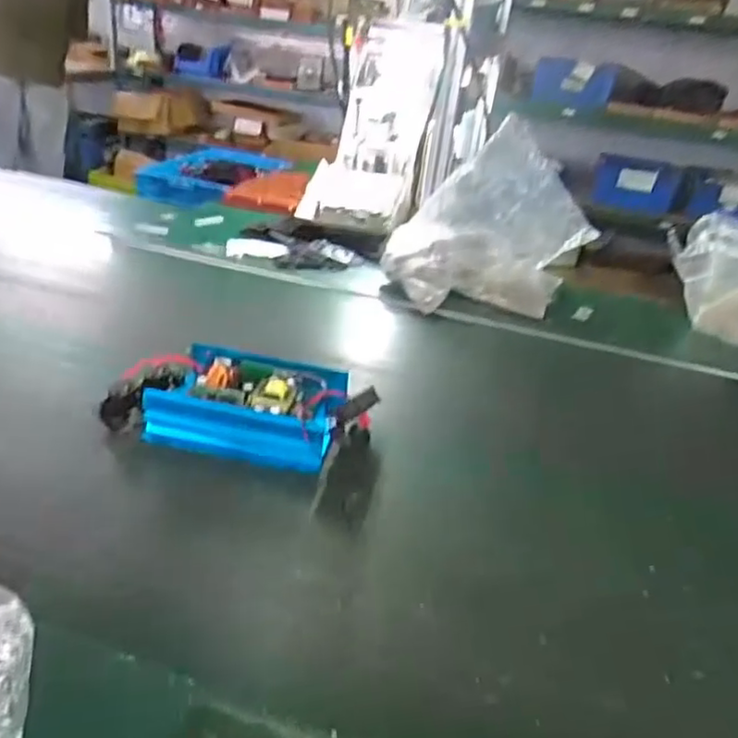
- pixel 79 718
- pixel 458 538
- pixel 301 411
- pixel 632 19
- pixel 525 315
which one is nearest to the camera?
pixel 79 718

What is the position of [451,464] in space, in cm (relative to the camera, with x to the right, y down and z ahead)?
(17.1, 19.8, 132.3)

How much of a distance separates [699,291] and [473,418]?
1.513 feet

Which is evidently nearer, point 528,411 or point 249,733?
point 249,733

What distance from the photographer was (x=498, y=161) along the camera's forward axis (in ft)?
3.738

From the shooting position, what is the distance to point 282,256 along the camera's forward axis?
127.4cm

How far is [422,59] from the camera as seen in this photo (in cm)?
140.5

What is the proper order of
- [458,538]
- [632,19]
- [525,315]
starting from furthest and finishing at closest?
1. [632,19]
2. [458,538]
3. [525,315]

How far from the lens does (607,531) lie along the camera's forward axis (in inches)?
46.20

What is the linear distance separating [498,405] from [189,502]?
683 mm

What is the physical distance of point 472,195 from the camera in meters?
1.189

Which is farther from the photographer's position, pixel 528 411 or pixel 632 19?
pixel 632 19

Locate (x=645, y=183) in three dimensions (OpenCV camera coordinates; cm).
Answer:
(99.3, -66.5, 229.9)

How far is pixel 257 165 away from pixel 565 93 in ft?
3.755

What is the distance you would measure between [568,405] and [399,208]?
0.525 meters

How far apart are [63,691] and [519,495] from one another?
0.971 meters

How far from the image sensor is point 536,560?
120.1 cm

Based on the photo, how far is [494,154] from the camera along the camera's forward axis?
1141mm

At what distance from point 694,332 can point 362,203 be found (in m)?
0.695

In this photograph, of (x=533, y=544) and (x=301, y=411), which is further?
(x=533, y=544)

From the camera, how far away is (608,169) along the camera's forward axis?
2.382 metres

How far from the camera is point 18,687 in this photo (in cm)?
41.5

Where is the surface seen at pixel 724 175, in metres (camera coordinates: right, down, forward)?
(1.284, -0.699, 2.314)
